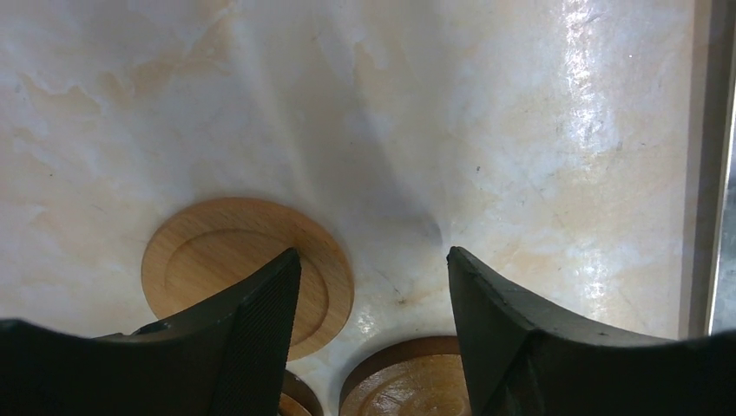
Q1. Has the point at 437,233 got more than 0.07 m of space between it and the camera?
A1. yes

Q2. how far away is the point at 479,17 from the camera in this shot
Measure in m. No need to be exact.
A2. 0.12 m

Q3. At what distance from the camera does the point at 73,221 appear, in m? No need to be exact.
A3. 0.15 m

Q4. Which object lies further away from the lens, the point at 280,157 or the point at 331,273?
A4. the point at 331,273

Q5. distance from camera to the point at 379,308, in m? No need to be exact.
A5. 0.18 m

